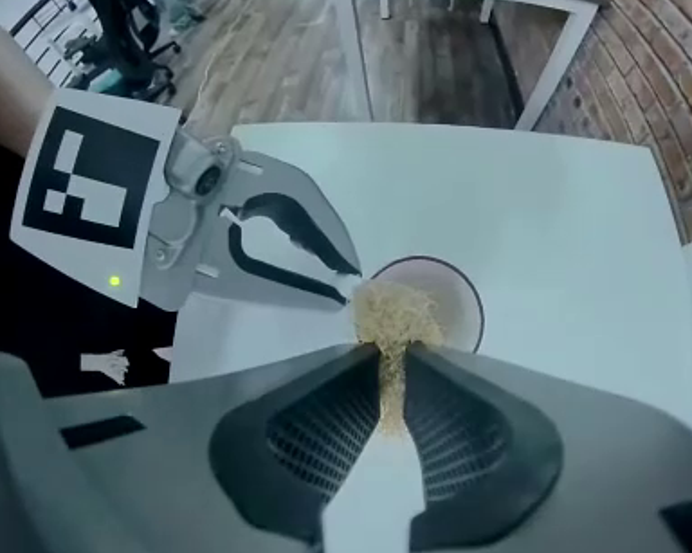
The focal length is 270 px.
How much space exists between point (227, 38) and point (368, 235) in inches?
91.45

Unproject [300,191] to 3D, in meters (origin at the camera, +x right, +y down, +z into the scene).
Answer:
(-0.031, -0.053, 0.170)

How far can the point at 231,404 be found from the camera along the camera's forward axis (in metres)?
0.067

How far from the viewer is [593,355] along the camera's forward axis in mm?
206

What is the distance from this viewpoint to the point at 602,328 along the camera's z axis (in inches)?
8.15

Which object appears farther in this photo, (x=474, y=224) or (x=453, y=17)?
(x=453, y=17)

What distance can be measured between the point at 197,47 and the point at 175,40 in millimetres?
428

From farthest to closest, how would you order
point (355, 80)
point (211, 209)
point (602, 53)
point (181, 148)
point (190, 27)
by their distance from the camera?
point (190, 27), point (355, 80), point (602, 53), point (211, 209), point (181, 148)

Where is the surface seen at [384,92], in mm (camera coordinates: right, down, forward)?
(174, -929, 1167)

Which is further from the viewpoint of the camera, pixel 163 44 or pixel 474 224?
pixel 163 44

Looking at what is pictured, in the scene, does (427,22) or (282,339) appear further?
(427,22)

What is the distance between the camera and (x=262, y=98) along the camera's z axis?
4.363ft

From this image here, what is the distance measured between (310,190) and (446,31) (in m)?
1.846

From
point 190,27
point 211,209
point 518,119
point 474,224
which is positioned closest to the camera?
point 211,209

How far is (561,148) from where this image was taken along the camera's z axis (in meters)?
0.237

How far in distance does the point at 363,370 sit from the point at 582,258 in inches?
10.39

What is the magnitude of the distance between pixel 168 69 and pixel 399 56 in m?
1.705

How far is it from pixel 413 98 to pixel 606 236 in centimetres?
125.4

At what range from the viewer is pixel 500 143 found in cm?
25.3

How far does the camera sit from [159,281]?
0.142 meters

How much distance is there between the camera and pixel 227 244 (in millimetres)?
158

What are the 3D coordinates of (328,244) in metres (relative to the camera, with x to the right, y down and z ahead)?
(-0.012, -0.022, 0.186)

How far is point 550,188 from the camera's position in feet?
0.771
